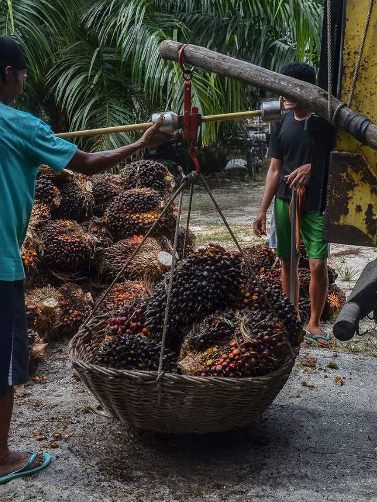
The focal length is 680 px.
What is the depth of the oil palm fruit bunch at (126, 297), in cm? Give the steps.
Edges: (100, 309), (152, 285)
Real size ≈ 38.1 cm
Size in pixels = √((152 - 100)² + (309 - 285)²) = 57 px
Depth = focal length × real size / size in pixels = 680 × 38.1 / 57 = 454.5 cm
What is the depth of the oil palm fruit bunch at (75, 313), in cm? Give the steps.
Edges: (67, 282), (67, 336)
Real size ≈ 37.9 cm
Size in pixels = 336 - 282 = 54 px
Depth = focal length × real size / size in pixels = 680 × 37.9 / 54 = 477.3 cm
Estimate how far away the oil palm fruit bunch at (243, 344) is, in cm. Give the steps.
Edges: (205, 354), (289, 353)
Real size ≈ 37.0 cm
Size in pixels = √((289 - 205)² + (354 - 353)²) = 84 px
Depth = focal length × real size / size in pixels = 680 × 37.0 / 84 = 299.5 cm
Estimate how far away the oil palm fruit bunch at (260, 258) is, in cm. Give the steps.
Edges: (246, 259), (274, 250)
Real size ≈ 23.9 cm
Size in pixels = √((274 - 246)² + (259 - 250)²) = 29 px
Depth = focal length × real size / size in pixels = 680 × 23.9 / 29 = 560.4 cm
